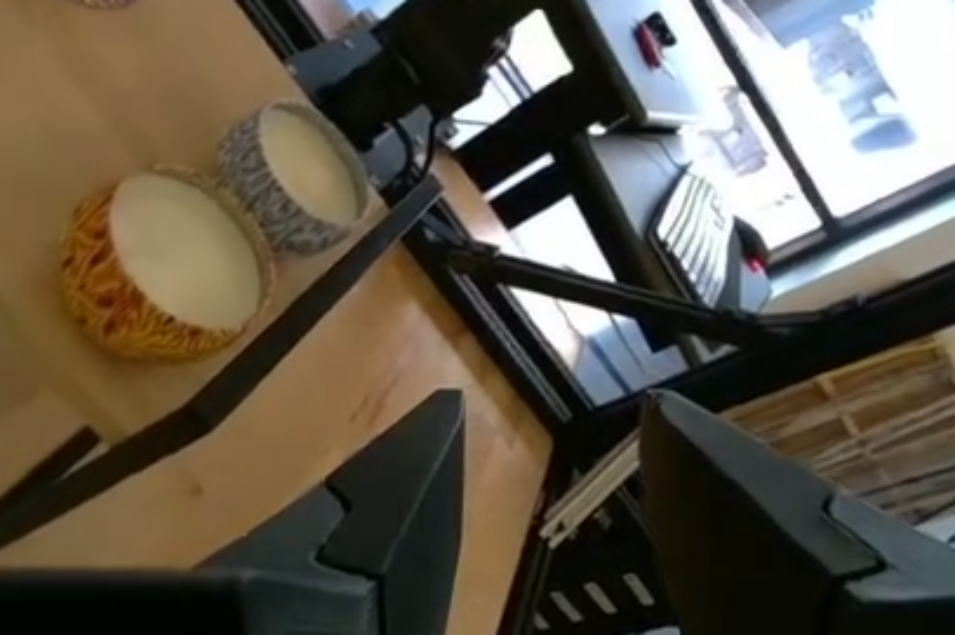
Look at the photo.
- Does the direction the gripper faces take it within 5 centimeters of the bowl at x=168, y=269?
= No
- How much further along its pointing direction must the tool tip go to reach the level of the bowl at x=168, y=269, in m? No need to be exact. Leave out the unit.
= 0.12
